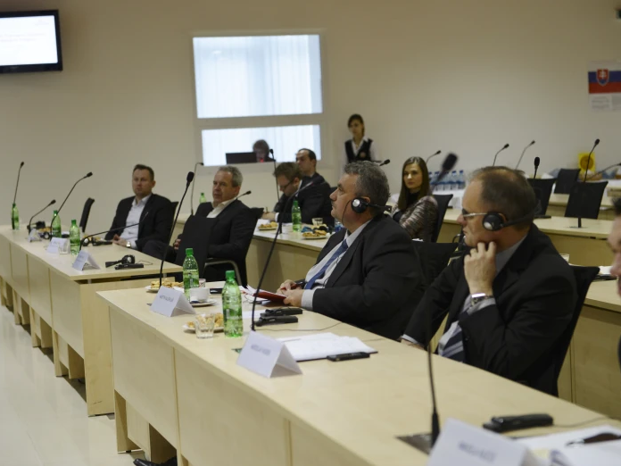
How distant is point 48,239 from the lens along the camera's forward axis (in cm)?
649

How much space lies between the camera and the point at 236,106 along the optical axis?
32.1 ft

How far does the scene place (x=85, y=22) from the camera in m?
9.14

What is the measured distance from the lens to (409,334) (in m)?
2.63

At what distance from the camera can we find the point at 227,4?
963 centimetres

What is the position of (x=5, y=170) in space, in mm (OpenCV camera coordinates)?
(-3290, -679, 8999)

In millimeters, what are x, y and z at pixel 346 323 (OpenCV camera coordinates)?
(124, 311, 2861)

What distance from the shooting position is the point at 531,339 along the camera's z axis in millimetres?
2145

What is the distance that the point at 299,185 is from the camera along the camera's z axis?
278 inches

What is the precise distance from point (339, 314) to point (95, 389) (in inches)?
71.2

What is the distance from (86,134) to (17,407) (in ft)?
17.3

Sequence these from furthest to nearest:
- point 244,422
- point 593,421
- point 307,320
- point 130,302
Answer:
point 130,302 → point 307,320 → point 244,422 → point 593,421

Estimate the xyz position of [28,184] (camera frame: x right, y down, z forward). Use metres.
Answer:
(-3.08, -0.53, 9.08)

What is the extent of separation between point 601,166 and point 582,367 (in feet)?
28.5

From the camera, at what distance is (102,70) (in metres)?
9.22

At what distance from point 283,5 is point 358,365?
8299mm

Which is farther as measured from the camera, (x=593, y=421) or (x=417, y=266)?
(x=417, y=266)

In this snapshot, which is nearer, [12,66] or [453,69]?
[12,66]

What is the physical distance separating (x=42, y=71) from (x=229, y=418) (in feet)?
25.0

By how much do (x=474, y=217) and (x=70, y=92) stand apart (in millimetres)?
7679

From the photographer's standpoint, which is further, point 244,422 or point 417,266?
point 417,266

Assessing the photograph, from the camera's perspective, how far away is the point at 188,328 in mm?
2702

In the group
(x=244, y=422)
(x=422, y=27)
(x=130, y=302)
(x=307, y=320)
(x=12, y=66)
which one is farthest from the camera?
(x=422, y=27)
